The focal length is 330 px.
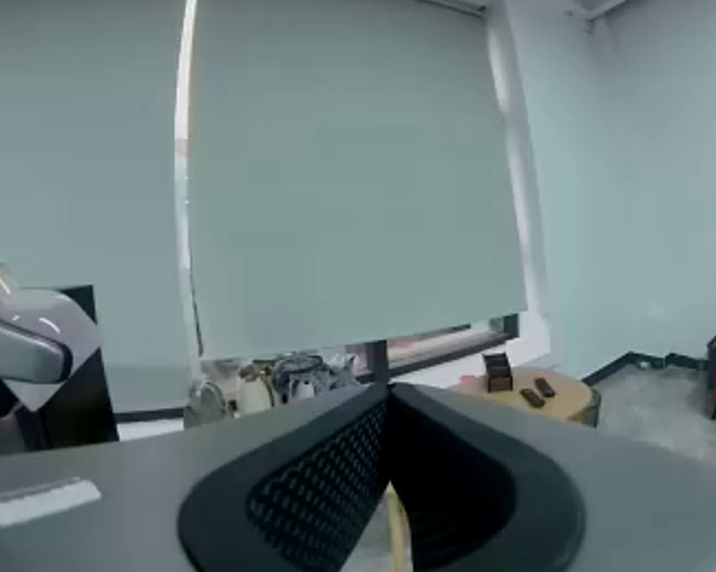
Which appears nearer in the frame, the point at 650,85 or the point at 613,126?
the point at 650,85

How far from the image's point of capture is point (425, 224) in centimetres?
162.3

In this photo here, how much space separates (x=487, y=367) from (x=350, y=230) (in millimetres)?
848

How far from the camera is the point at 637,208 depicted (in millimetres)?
1866

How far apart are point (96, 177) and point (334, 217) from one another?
41.42 inches

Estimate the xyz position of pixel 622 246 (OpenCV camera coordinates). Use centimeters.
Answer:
(182.9, -21.3, 191.0)

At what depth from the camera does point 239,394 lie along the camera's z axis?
1.242 m

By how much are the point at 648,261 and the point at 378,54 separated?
7.457 feet

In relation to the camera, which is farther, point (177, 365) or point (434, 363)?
point (434, 363)

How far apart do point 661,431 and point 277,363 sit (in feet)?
6.168

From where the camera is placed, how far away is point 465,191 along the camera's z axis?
65.81 inches

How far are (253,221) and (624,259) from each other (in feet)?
7.778

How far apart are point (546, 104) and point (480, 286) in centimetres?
117.3

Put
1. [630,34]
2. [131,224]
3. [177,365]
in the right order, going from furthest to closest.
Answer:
[630,34] > [177,365] > [131,224]

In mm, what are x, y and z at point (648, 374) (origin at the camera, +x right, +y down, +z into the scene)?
(1950, 695, 1825)

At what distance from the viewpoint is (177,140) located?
4.142ft

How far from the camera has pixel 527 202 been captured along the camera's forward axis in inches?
66.87

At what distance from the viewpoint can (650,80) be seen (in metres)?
1.503

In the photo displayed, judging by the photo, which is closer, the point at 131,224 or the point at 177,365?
the point at 131,224

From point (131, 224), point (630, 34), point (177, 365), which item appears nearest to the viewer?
point (131, 224)

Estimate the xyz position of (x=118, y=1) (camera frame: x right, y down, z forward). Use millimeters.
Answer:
(-1194, -1270, 1057)

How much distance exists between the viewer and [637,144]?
5.723ft

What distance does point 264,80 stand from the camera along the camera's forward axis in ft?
4.374
